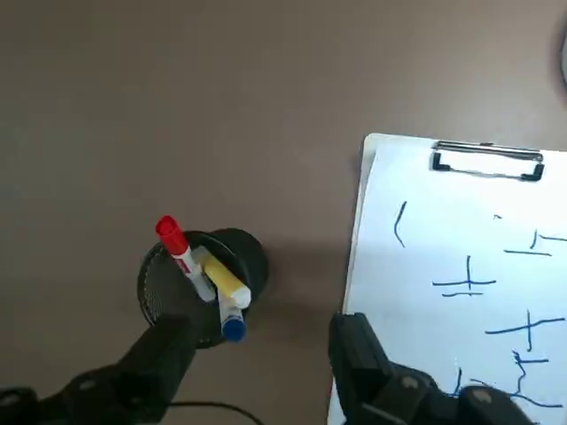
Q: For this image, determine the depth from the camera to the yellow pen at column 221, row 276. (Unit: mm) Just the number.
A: 249
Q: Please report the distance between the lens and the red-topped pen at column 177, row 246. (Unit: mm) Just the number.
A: 232
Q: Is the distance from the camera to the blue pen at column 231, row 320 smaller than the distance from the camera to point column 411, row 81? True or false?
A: True.
